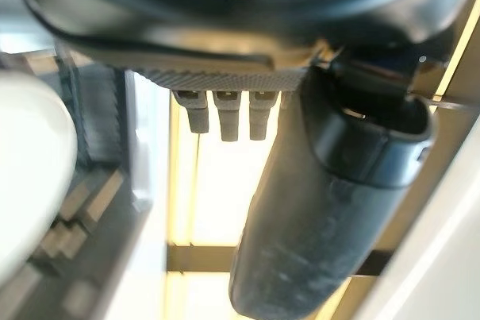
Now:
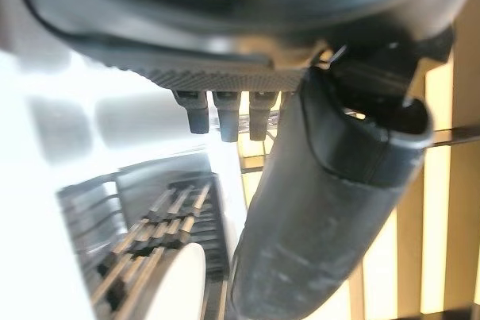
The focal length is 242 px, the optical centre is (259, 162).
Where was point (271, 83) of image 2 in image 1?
on the gripper
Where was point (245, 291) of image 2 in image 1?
on the gripper
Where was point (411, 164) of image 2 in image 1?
on the gripper
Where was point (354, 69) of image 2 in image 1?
on the gripper
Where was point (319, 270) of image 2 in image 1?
on the gripper
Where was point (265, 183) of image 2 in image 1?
on the gripper
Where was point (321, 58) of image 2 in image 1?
on the gripper
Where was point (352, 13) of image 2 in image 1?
on the gripper
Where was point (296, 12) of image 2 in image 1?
on the gripper
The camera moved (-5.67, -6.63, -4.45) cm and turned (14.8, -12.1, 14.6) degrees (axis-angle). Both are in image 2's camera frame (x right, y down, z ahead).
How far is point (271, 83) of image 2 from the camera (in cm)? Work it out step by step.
In image 1: it moves with the camera, so can't triangulate
Depth by eye ≈ 7.7 cm
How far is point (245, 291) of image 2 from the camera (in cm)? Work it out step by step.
In image 1: it moves with the camera, so can't triangulate
Depth by eye ≈ 8.5 cm
